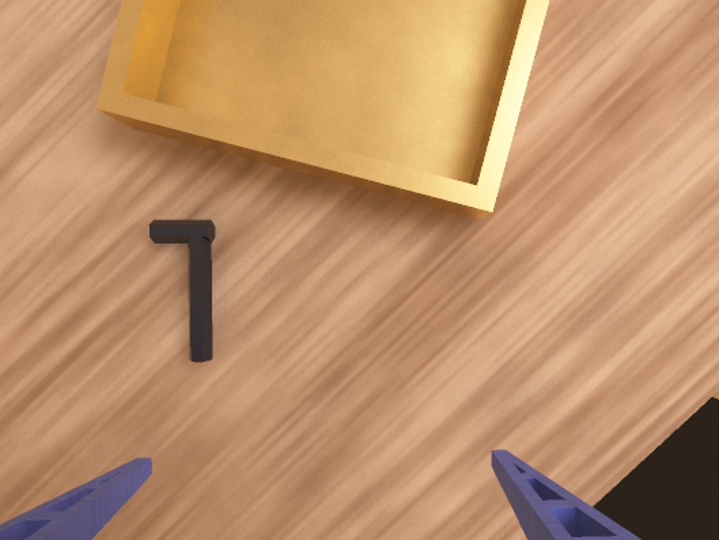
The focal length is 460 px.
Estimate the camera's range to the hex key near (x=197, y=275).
Looking through the camera, the hex key near (x=197, y=275) is about 19.2cm away.
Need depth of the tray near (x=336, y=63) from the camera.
The camera depth at the tray near (x=336, y=63) is 19.3cm.
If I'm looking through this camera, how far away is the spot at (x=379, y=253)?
The photo places the spot at (x=379, y=253) at a depth of 19.6cm.
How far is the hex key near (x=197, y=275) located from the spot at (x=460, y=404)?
The 3D distance between the hex key near (x=197, y=275) and the spot at (x=460, y=404) comes to 12.2cm.
